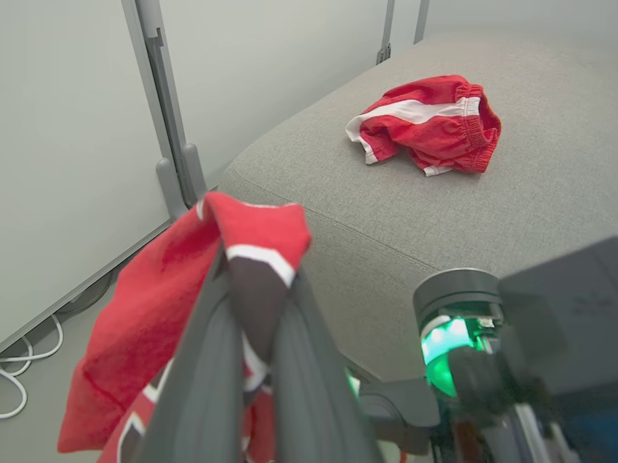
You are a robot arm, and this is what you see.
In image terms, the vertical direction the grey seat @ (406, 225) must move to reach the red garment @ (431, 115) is up.
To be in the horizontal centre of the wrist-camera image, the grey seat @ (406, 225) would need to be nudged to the left.
